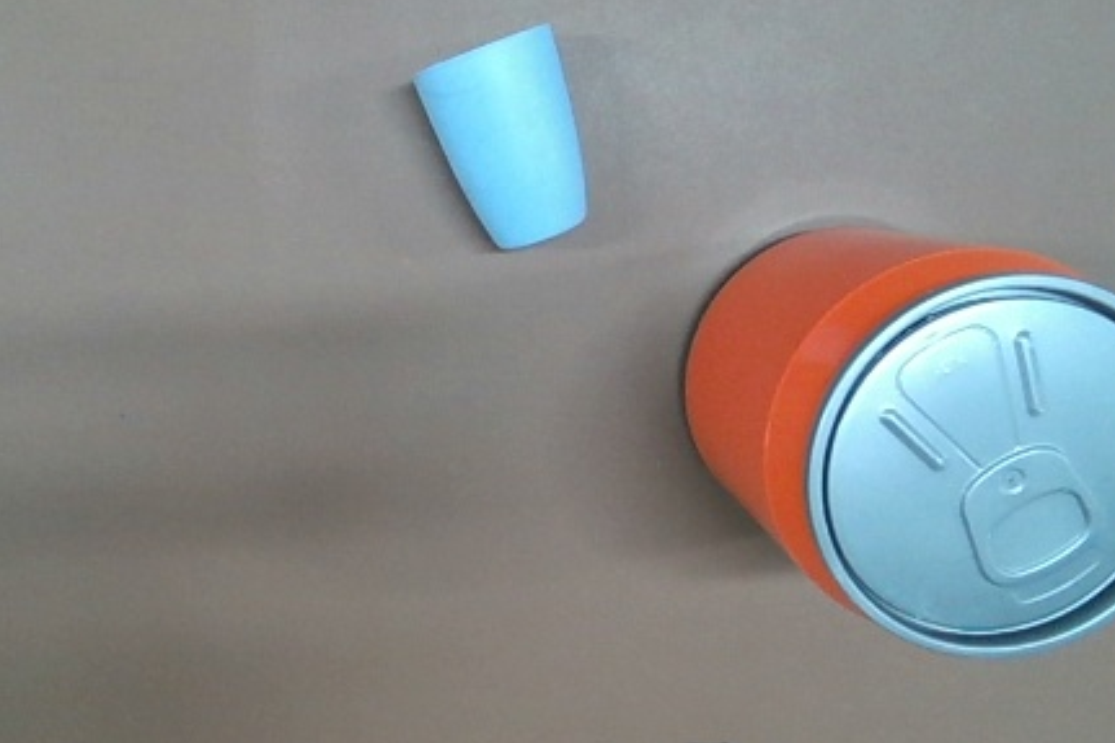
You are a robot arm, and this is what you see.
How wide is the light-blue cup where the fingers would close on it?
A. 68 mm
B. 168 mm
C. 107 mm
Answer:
A. 68 mm
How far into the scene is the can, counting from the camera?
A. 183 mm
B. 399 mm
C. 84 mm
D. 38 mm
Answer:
B. 399 mm
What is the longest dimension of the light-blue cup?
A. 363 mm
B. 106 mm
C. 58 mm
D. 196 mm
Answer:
B. 106 mm
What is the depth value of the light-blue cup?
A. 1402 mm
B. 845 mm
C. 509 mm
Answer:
C. 509 mm
